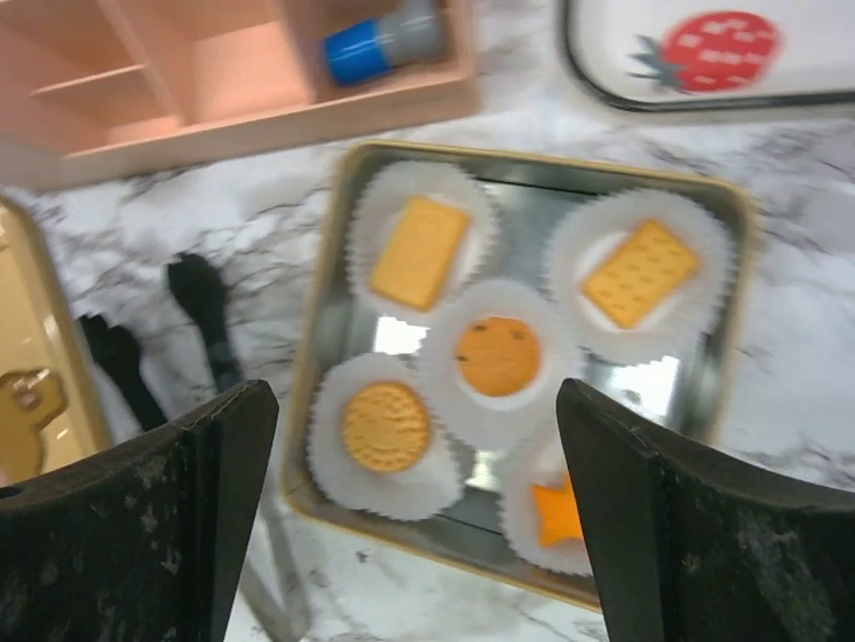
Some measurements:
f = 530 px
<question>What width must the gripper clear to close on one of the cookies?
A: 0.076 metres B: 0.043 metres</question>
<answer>B: 0.043 metres</answer>
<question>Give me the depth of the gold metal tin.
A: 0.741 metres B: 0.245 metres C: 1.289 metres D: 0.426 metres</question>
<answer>B: 0.245 metres</answer>
